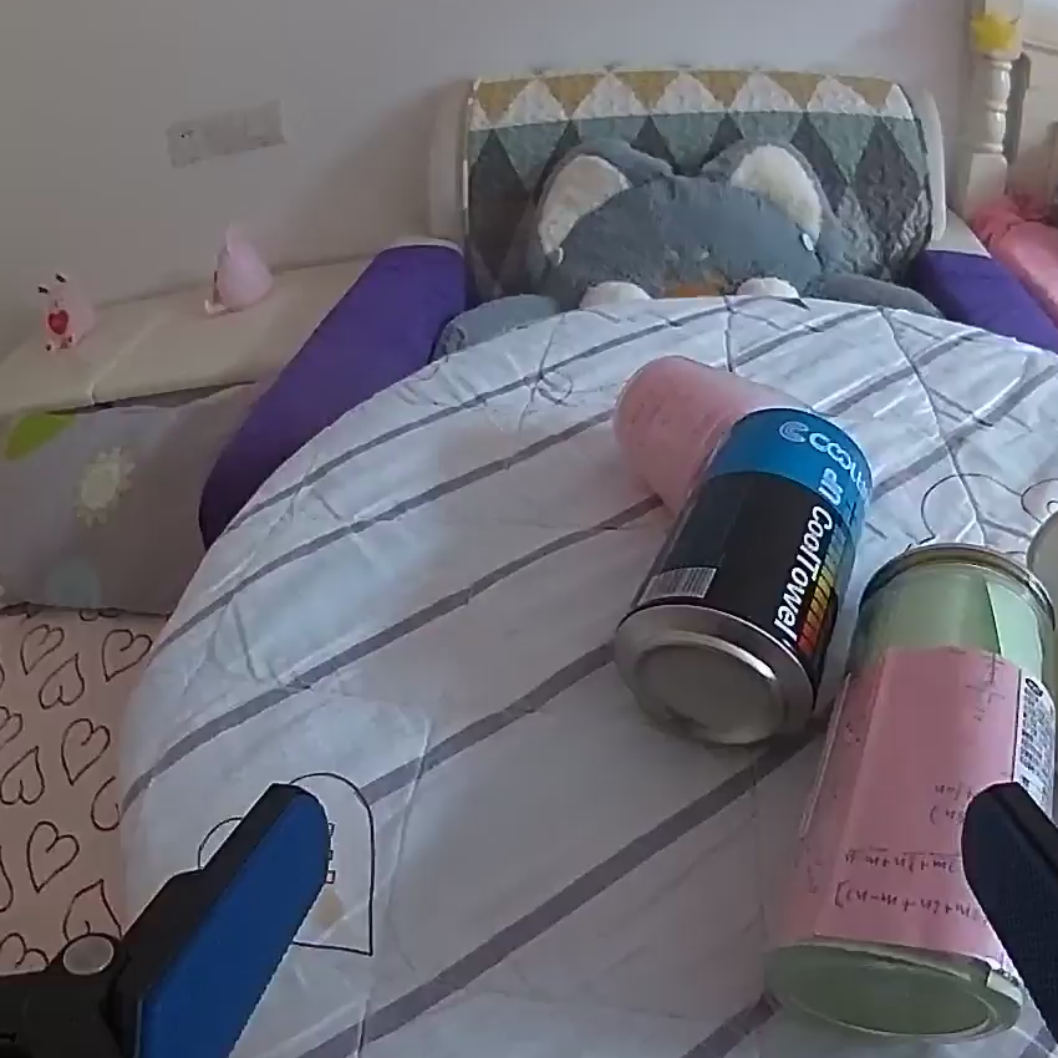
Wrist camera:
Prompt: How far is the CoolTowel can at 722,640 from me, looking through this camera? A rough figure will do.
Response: Close to 22cm.

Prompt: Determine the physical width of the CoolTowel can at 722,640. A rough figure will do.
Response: roughly 6cm

